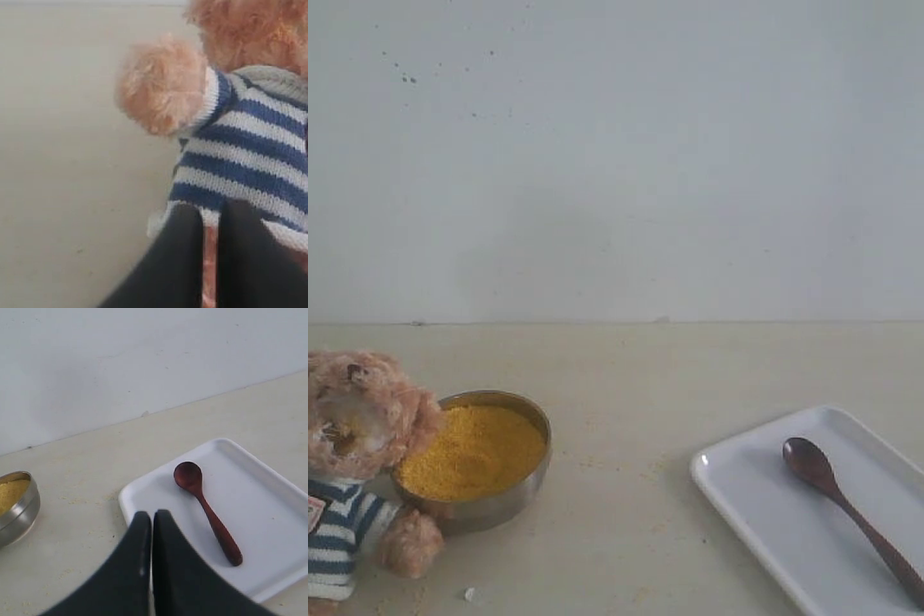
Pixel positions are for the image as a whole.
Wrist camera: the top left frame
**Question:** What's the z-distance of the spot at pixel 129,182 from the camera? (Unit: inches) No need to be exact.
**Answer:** 17 inches

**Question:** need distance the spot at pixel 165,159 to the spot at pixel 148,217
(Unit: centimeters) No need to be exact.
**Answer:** 6 centimeters

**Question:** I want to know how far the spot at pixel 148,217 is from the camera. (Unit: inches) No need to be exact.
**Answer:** 16 inches

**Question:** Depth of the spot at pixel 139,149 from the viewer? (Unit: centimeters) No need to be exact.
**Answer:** 46 centimeters

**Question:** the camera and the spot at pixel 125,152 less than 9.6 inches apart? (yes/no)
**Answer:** no

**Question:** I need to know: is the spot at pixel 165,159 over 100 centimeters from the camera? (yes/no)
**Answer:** no

